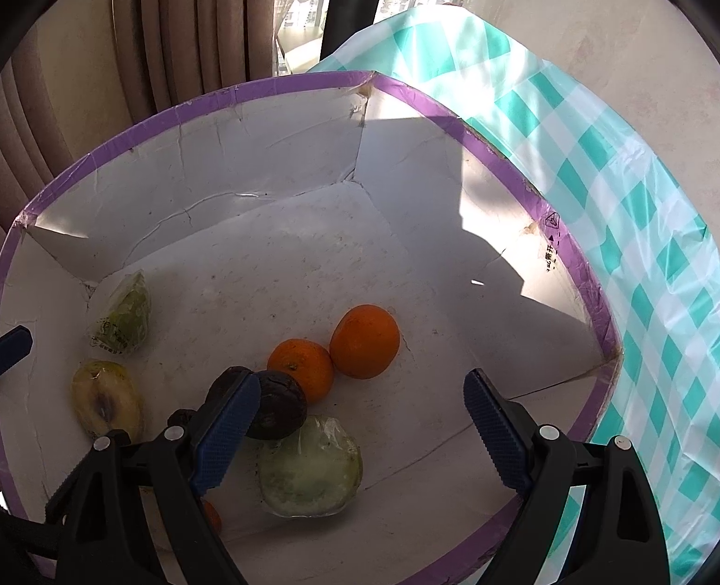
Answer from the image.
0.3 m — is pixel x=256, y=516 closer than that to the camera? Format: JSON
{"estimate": true}

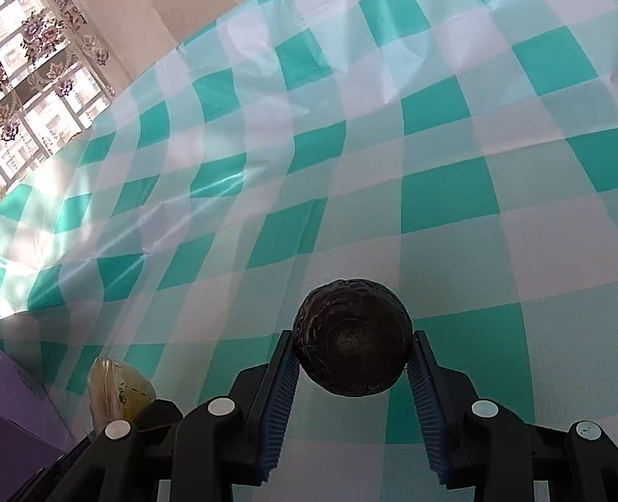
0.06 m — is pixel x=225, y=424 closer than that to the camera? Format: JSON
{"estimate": false}

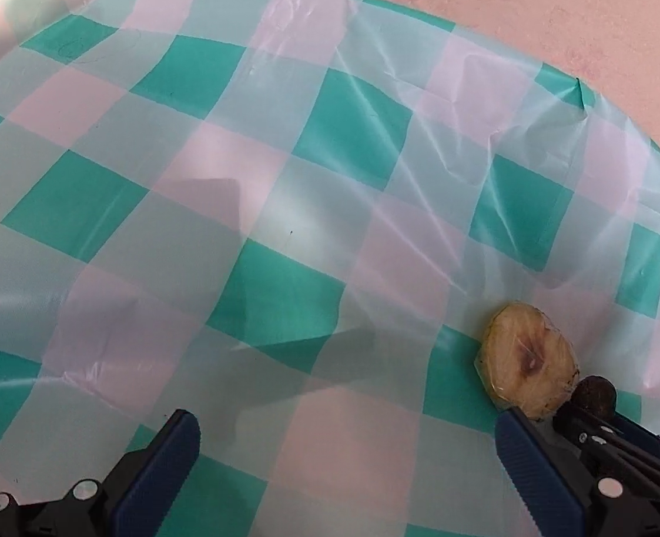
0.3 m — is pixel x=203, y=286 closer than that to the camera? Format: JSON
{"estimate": true}

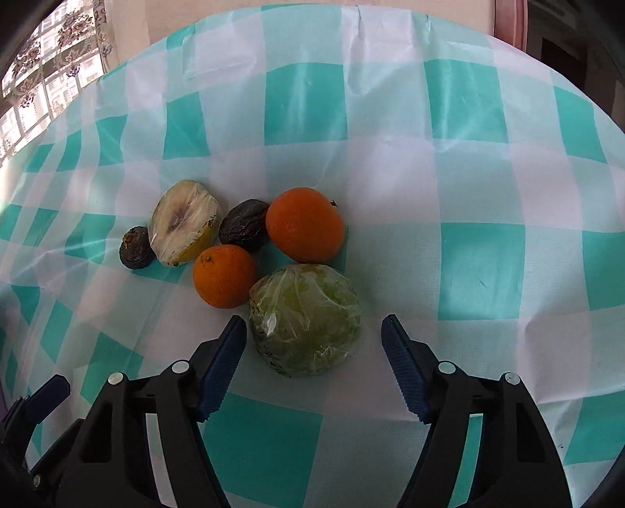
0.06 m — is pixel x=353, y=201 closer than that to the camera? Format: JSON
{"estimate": false}

